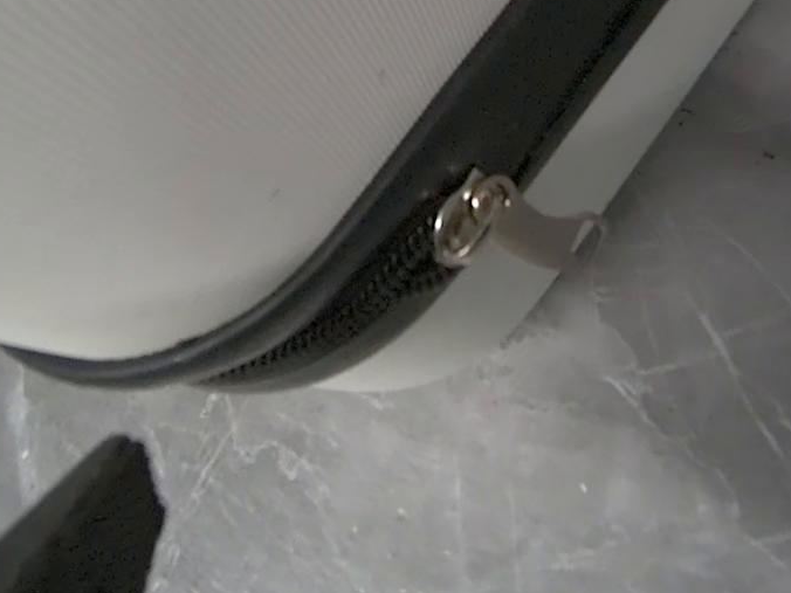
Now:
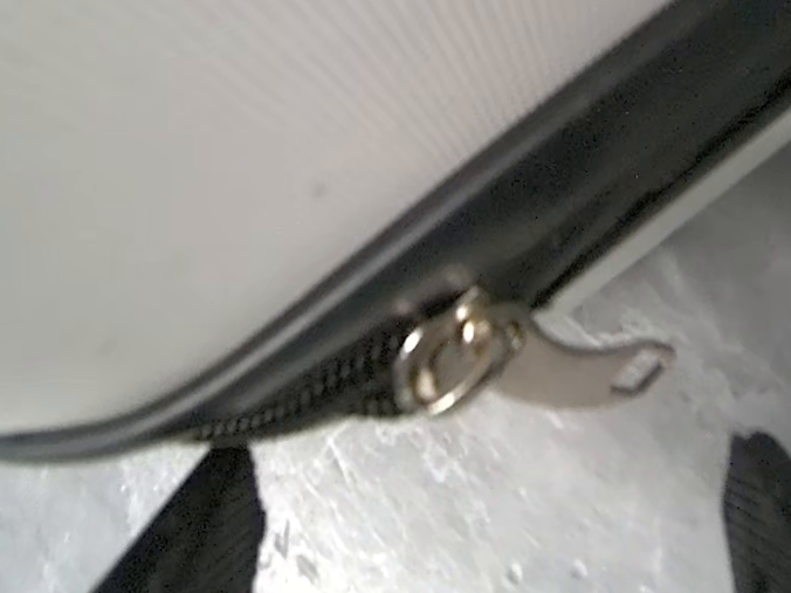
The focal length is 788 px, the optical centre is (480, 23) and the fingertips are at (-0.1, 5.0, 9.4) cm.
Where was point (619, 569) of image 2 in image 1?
[430, 503]
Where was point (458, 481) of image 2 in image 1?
[306, 474]
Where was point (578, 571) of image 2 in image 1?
[401, 515]
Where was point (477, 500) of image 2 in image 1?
[322, 484]
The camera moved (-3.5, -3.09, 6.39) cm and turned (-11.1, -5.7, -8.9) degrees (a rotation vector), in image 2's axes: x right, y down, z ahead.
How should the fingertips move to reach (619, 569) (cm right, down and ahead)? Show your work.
Match in image 1: (430, 503)
Lens distortion: small
Corrected for the turn = (430, 503) rotated by (11.1, 5.7, 8.9) degrees = (454, 306)
Shift in y = 306 − 569 = -263 px
Pixels from centre = 306 − 23 = 283 px
Depth = (focal length × move down − pixels from centre × move ahead) ÷ shift = (788 × (-3.09) − 283 × 6.39) ÷ (-263) = (-2434.92 − 1808.37) ÷ (-263) = -4243.29 ÷ (-263) = 16.1 cm
Right of the camera ≈ 2.8 cm
Down from the camera ≈ 10.5 cm
Offset = (right, down, depth) − fingertips = (2.8, 10.5, 16.1) − (-0.1, 5.0, 9.4) = (2.9, 5.5, 6.7) cm
Between the fingers? no
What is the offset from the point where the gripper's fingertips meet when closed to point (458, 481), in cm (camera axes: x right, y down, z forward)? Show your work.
Match in image 1: (306, 474)
Lens distortion: small
Corrected for the turn = (306, 474) rotated by (11.1, 5.7, 8.9) degrees = (348, 261)
Shift in y = 261 − 481 = -220 px
Pixels from centre = 261 − 23 = 238 px
Depth = (focal length × move down − pixels from centre × move ahead) ÷ shift = (788 × (-3.09) − 238 × 6.39) ÷ (-220) = (-2434.92 − 1520.82) ÷ (-220) = -3955.74 ÷ (-220) = 18.0 cm
Right of the camera ≈ -0.5 cm
Down from the camera ≈ 9.8 cm
Offset = (right, down, depth) − fingertips = (-0.5, 9.8, 18.0) − (-0.1, 5.0, 9.4) = (-0.4, 4.8, 8.6) cm
Between the fingers? no
